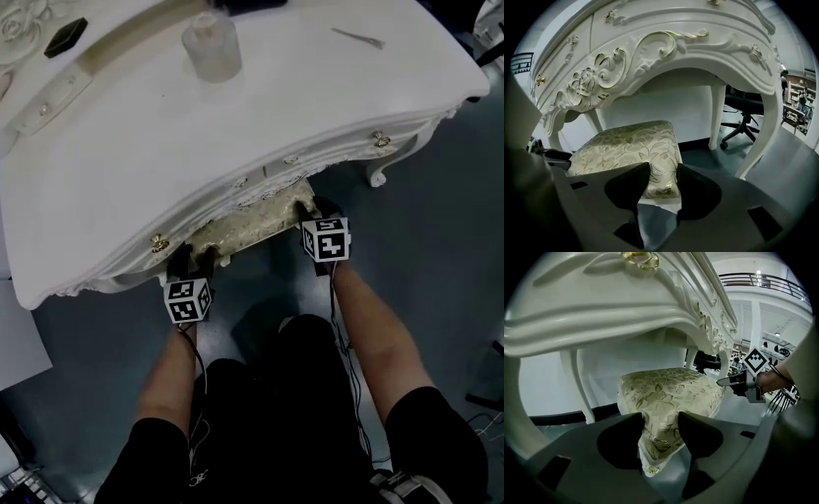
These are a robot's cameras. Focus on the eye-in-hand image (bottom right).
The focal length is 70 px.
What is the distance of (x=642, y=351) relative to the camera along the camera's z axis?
0.49 metres

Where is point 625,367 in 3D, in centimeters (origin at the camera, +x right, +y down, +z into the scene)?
(-22.9, -6.5, 46.2)

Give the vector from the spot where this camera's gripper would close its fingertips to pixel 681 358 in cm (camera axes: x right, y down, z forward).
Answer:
(20.9, -24.6, 64.6)

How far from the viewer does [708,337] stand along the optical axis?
0.433 ft

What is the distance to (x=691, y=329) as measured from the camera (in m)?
0.10

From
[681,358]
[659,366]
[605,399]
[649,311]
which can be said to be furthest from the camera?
[681,358]

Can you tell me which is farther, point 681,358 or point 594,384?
point 681,358

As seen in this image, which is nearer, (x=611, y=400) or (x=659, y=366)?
(x=611, y=400)

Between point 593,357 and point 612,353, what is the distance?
110mm

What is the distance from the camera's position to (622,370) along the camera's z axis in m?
0.46

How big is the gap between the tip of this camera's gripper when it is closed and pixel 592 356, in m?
0.47

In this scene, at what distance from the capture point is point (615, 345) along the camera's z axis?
370mm

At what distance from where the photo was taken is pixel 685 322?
0.262 feet

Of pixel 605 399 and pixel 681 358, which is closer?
pixel 605 399

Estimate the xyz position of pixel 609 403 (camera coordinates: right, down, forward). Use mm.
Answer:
(-379, 194, 475)

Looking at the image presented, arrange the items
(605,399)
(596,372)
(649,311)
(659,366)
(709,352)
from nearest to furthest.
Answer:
(649,311)
(709,352)
(596,372)
(605,399)
(659,366)

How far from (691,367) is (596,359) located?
0.82 metres

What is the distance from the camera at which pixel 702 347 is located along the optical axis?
16.0cm

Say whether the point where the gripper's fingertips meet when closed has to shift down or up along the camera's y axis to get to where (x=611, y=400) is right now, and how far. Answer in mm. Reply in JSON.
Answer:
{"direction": "down", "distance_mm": 116}

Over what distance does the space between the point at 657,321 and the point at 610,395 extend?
1.851 ft

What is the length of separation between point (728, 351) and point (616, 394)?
738 mm

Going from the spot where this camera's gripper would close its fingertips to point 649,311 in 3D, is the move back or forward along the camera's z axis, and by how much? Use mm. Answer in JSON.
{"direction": "back", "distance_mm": 63}

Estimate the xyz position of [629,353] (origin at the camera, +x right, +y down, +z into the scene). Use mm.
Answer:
(-199, -148, 442)

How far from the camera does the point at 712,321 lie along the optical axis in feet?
0.46

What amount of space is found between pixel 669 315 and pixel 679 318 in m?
0.02

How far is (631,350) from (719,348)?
45.7 cm

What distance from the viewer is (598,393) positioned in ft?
1.33
